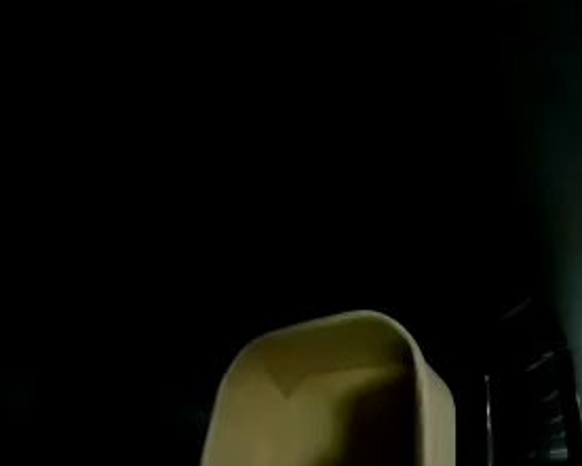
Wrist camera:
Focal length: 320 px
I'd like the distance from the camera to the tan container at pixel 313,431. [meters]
0.123
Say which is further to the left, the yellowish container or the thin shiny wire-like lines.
The yellowish container is to the left of the thin shiny lines.
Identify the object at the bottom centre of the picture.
It is a yellowish, open container with rounded corners.
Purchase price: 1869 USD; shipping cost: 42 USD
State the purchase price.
1869 USD
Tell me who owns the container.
Can't tell from the photo.
